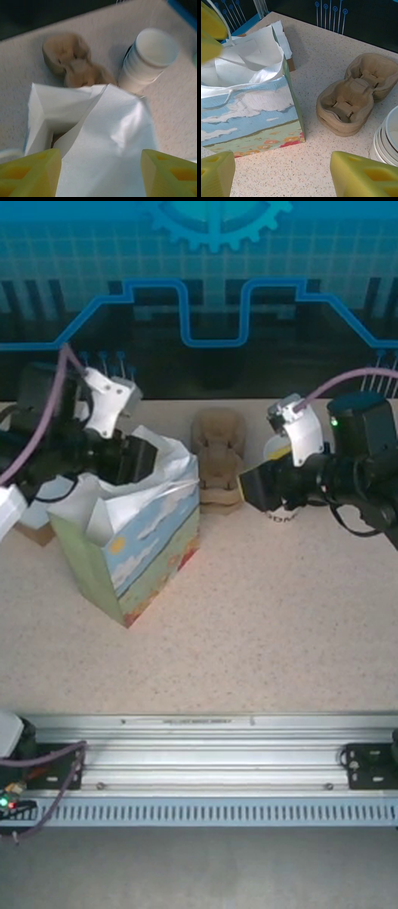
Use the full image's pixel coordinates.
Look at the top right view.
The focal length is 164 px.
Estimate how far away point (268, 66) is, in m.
0.214
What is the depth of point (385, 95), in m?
0.369
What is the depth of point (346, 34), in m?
0.573
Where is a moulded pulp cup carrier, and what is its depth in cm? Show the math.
Location: (354, 97)
Endpoints: (327, 127), (384, 56)
Size in pixels = √((384 − 327)² + (127 − 56)²) = 91 px
Real size ≈ 22.3 cm
Depth = focal length × real size ÷ size in pixels = 164 × 22.3 ÷ 91 = 40.2 cm
